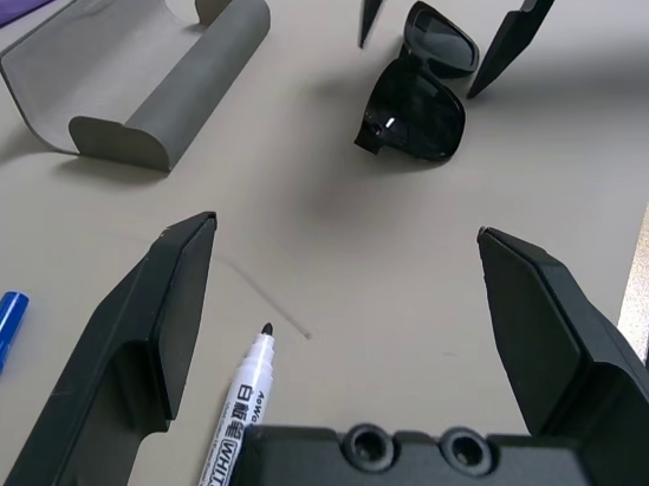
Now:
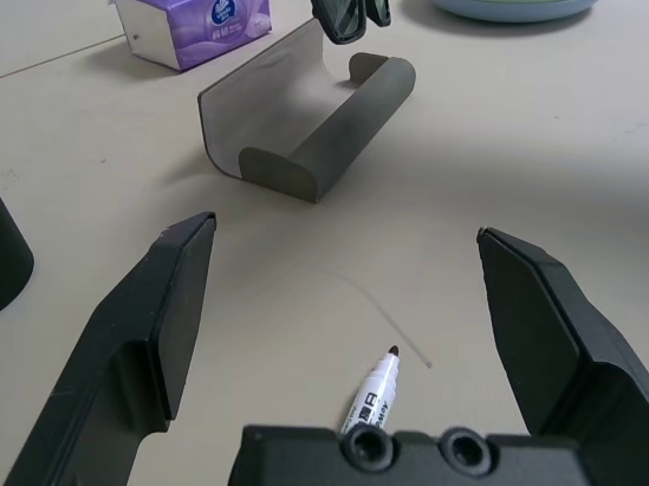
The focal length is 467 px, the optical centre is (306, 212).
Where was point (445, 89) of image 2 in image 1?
[303, 25]
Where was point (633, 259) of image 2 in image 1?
[497, 186]
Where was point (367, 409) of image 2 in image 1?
[240, 405]
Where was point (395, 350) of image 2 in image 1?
[269, 328]
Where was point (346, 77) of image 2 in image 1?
[195, 20]
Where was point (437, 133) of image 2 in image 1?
[299, 74]
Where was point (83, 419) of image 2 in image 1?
on the gripper
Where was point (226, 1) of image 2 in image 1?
out of view
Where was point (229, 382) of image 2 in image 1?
hidden
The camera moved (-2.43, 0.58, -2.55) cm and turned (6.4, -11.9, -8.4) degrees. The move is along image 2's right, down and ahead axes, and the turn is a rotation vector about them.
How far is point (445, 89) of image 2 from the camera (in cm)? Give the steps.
Match in image 1: (303, 25)
Lens distortion: small
Without the rotation = (303, 25) rotated by (-6.4, 11.9, 8.4) degrees = (423, 88)
Parallax in x = 423 - 445 = -22 px
Pixels from centre = 423 - 306 = 117 px
Depth = (focal length * move right - pixels from centre * move ahead) / parallax = (467 * (-2.43) - 117 * (-2.55)) / (-22) = (-1134.81 - (-298.35)) / (-22) = -836.46 / (-22) = 38.0 cm
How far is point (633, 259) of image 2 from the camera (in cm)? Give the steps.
Match in image 1: (497, 186)
Lens distortion: small
Without the rotation = (497, 186) rotated by (-6.4, 11.9, 8.4) degrees = (621, 278)
Parallax in y = 278 - 259 = 19 px
Pixels from centre = 278 - 212 = 66 px
Depth = (focal length * move down - pixels from centre * move ahead) / parallax = (467 * 0.58 - 66 * (-2.55)) / 19 = (270.86 - (-168.3)) / 19 = 439.16 / 19 = 23.1 cm
